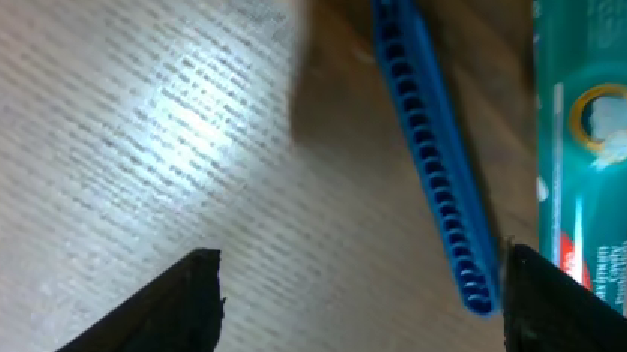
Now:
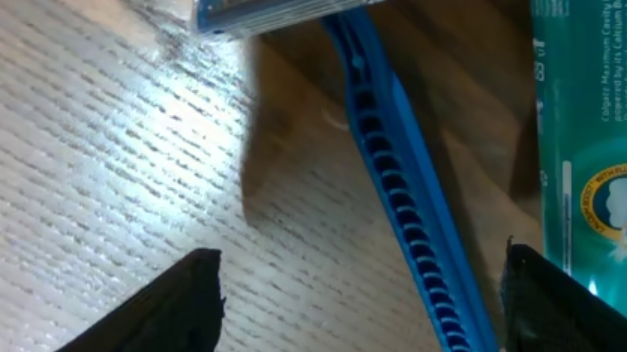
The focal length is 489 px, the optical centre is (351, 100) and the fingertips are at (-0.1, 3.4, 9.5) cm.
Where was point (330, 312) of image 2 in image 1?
[351, 229]
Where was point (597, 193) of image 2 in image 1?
[583, 111]
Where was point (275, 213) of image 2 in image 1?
[306, 138]
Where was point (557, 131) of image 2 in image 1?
[550, 58]
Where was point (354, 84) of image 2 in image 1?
[381, 18]
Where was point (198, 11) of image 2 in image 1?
out of view
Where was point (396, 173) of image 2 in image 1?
[415, 94]
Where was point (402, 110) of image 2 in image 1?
[421, 39]
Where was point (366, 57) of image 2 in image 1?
out of view
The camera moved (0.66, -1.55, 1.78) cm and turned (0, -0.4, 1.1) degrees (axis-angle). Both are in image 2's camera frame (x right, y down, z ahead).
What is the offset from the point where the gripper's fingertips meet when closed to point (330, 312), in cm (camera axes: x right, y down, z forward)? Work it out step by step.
In image 1: (351, 229)
Lens distortion: small
Corrected for the turn = (351, 229) rotated by (0, 0.4, -1.1) degrees = (357, 229)
Disparity in y = 229 − 312 = -83 px
Pixels from centre = 229 − 100 = 129 px
Depth = (focal length × move down − pixels from centre × move ahead) / disparity = (489 × (-1.55) − 129 × 1.78) / (-83) = (-757.95 − 229.62) / (-83) = -987.57 / (-83) = 11.9 cm
Right of the camera = (x − centre x) × depth / focal length = (330 − 351) × 11.9 / 489 = -0.5 cm
Down from the camera = (y − centre y) × depth / focal length = (312 − 100) × 11.9 / 489 = 5.2 cm
Offset = (right, down, depth) − fingertips = (-0.5, 5.2, 11.9) − (-0.1, 3.4, 9.5) = (-0.4, 1.8, 2.4) cm
Between the fingers? no
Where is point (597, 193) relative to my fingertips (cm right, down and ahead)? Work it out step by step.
In image 1: (583, 111)
Lens distortion: small
Corrected for the turn = (583, 111) rotated by (0, 0.4, -1.1) degrees = (587, 107)
Disparity in y = 107 − 193 = -86 px
Pixels from centre = 107 − 100 = 7 px
Depth = (focal length × move down − pixels from centre × move ahead) / disparity = (489 × (-1.55) − 7 × 1.78) / (-86) = (-757.95 − 12.46) / (-86) = -770.41 / (-86) = 9.0 cm
Right of the camera = (x − centre x) × depth / focal length = (597 − 351) × 9.0 / 489 = 4.5 cm
Down from the camera = (y − centre y) × depth / focal length = (193 − 100) × 9.0 / 489 = 1.7 cm
Offset = (right, down, depth) − fingertips = (4.5, 1.7, 9.0) − (-0.1, 3.4, 9.5) = (4.6, -1.7, -0.5) cm
Between the fingers? maybe
